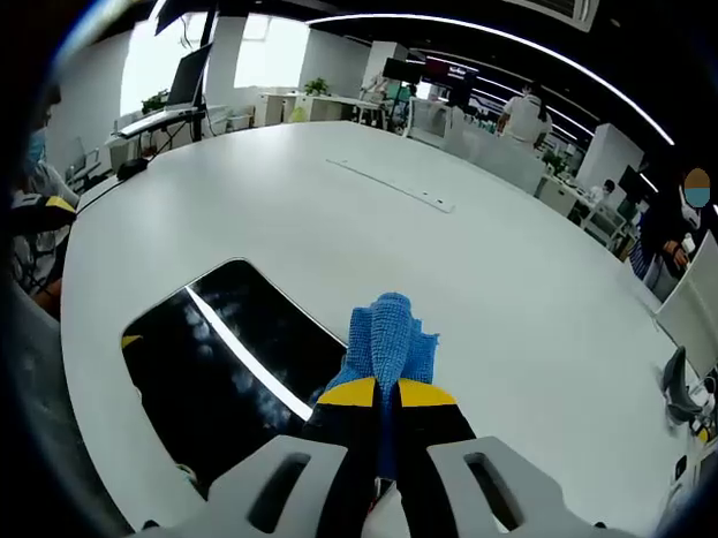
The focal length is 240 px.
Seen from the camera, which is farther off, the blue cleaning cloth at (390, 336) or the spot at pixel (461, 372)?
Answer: The spot at pixel (461, 372) is farther.
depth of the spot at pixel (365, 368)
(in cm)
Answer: Looks like 11.4 centimetres.
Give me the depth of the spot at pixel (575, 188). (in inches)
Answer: Around 75.6 inches.
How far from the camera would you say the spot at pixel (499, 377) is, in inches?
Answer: I'd estimate 6.8 inches.
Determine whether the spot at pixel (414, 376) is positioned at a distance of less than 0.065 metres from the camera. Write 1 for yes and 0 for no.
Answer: 0
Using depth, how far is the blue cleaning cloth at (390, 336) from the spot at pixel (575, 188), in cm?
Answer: Straight line: 328.6 centimetres.
